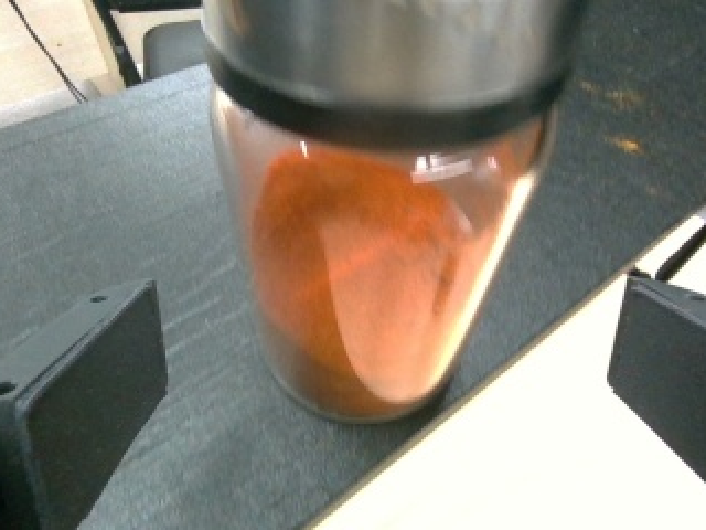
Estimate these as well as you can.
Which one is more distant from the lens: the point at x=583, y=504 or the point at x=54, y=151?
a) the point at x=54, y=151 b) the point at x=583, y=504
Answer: b
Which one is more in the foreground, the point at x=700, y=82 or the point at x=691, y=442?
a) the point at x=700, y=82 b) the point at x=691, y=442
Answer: b
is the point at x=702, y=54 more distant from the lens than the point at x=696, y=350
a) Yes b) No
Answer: a
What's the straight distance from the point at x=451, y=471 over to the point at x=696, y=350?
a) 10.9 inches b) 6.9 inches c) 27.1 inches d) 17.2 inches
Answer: a
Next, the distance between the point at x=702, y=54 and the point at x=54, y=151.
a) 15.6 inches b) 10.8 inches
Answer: a
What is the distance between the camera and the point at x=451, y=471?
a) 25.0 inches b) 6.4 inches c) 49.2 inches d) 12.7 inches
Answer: d
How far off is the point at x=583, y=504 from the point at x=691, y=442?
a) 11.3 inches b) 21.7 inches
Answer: a
